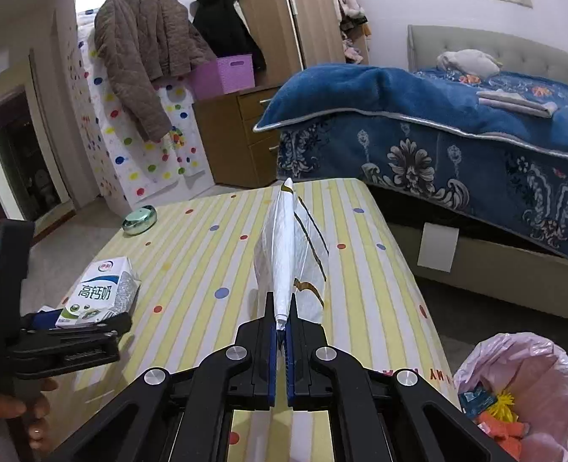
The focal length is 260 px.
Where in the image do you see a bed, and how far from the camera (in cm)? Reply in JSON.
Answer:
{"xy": [489, 128], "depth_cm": 29.6}

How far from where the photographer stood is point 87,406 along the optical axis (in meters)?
0.137

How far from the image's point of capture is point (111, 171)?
1281 mm

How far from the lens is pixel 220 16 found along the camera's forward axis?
3.920 ft

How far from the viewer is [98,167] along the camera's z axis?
147.4 centimetres

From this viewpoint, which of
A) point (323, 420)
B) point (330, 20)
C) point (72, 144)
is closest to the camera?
point (323, 420)

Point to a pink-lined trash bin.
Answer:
(518, 399)

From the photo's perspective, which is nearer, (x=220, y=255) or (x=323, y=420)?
(x=323, y=420)

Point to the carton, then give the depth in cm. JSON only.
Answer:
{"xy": [102, 291], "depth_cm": 22.7}

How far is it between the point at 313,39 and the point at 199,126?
3.078ft

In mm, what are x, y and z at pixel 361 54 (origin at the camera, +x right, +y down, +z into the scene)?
(720, -1632, 1933)

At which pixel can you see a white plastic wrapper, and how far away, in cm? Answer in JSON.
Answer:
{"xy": [290, 255], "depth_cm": 12.9}

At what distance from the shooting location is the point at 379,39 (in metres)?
1.843

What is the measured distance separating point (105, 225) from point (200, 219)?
1.743m

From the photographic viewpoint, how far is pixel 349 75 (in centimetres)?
42.1

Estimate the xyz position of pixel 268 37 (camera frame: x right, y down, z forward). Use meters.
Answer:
(-0.089, -1.188, 1.280)

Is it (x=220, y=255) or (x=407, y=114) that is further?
(x=407, y=114)

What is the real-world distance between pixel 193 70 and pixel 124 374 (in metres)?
1.637

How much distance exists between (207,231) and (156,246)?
8.2 centimetres

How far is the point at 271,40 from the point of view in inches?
50.66

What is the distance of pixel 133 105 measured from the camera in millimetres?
1037
